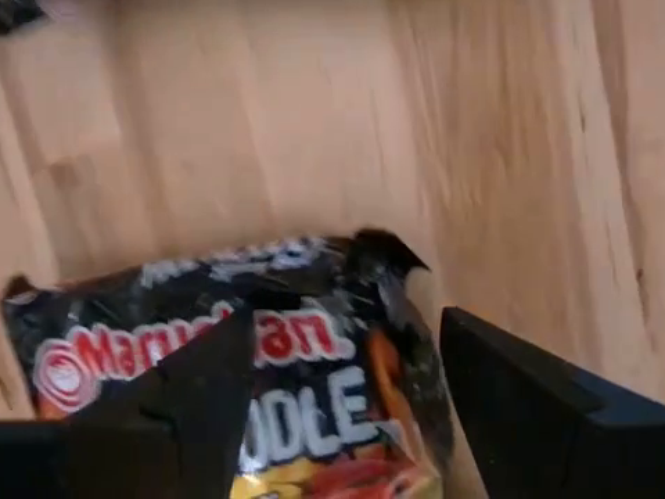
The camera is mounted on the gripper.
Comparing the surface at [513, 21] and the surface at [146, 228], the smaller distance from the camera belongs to the surface at [513, 21].
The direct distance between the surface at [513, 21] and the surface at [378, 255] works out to 0.063 metres.
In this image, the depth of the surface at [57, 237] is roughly 0.156 metres.
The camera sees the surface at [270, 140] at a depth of 0.128 metres.
